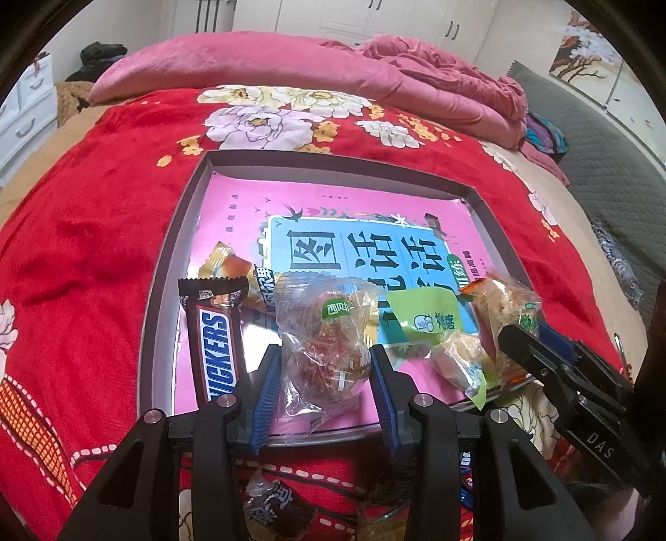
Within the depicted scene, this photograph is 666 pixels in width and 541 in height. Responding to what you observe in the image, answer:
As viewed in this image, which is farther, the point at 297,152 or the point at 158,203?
the point at 297,152

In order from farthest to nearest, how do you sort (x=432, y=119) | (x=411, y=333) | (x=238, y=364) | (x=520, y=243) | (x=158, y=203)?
(x=432, y=119) > (x=520, y=243) > (x=158, y=203) > (x=411, y=333) > (x=238, y=364)

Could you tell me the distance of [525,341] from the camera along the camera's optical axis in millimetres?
116

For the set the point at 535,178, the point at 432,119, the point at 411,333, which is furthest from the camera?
the point at 535,178

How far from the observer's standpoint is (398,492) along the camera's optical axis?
3.77 inches

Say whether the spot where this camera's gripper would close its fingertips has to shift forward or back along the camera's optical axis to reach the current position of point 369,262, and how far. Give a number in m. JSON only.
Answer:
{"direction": "forward", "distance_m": 0.067}

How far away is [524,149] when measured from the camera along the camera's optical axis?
85.5 cm

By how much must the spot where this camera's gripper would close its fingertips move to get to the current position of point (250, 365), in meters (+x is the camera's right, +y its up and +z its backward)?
(-0.044, -0.011, -0.006)

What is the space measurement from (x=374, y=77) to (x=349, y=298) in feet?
1.958

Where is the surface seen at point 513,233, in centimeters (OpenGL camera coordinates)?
(24.6, 6.9, -27.2)

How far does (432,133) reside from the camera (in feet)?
1.320

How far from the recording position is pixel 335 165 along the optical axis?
0.233m

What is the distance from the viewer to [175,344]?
0.132m

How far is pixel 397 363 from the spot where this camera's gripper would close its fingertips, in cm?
5.5

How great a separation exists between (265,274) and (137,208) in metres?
0.148

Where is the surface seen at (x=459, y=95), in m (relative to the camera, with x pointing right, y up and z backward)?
(0.383, 0.553, -0.520)

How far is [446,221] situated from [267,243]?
0.627ft

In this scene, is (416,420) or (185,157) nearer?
(416,420)

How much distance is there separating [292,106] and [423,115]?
1.256 ft

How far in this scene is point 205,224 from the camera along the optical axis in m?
0.182

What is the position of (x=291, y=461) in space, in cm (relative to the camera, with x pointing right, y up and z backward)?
(-2.0, -9.5, -11.5)

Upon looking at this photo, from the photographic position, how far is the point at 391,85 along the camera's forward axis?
45.3cm

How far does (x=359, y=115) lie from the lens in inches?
14.12

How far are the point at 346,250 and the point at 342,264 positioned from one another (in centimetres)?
1.4

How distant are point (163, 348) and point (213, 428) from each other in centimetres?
8.5

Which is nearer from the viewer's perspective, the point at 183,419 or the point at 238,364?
the point at 183,419

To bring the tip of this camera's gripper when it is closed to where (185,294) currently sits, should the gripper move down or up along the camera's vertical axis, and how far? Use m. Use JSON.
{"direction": "up", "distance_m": 0.029}
